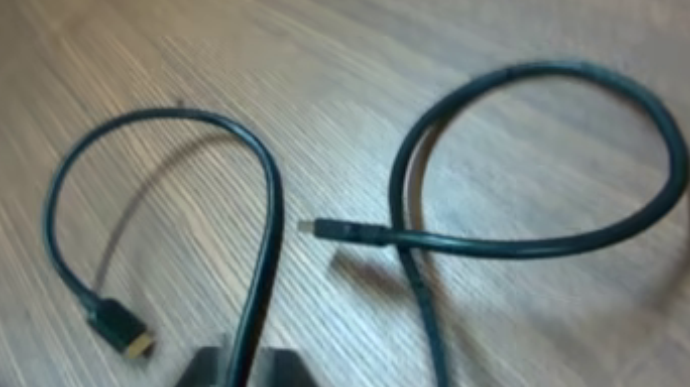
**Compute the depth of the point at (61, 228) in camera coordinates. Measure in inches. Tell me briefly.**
12.4 in from the camera.

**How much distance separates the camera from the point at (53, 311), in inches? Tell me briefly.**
Approximately 11.4 in.

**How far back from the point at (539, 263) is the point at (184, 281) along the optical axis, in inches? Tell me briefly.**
by 1.6 in

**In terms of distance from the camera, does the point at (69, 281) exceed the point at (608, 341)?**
Yes.

